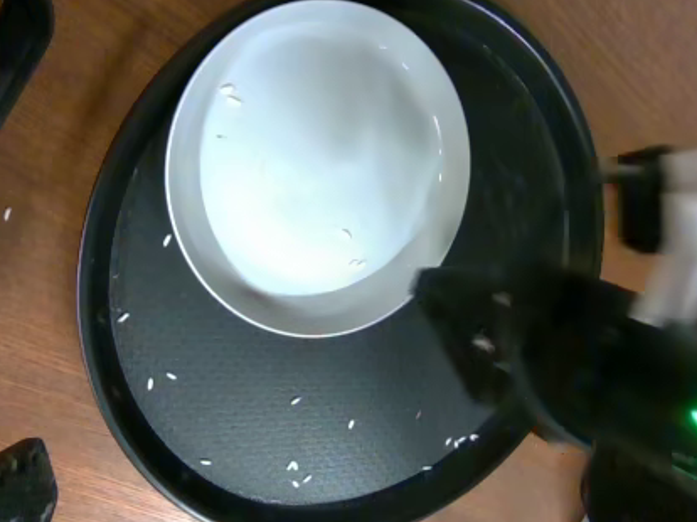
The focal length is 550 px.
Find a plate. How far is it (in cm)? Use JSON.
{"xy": [319, 155], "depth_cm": 31.7}
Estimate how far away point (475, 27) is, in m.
0.330
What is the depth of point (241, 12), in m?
0.277
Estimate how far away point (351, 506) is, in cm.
39.6
